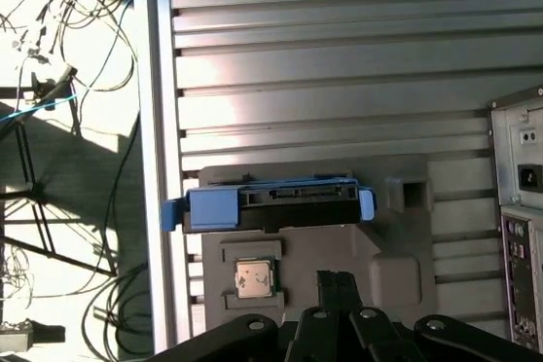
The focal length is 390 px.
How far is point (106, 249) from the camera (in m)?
1.179
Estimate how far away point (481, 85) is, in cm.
38.1
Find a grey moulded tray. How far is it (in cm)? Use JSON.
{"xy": [388, 256], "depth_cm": 23.1}
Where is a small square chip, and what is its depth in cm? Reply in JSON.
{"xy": [254, 276], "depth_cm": 34.7}
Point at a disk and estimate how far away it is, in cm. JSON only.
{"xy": [276, 205], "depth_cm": 21.6}
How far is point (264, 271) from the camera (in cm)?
34.8
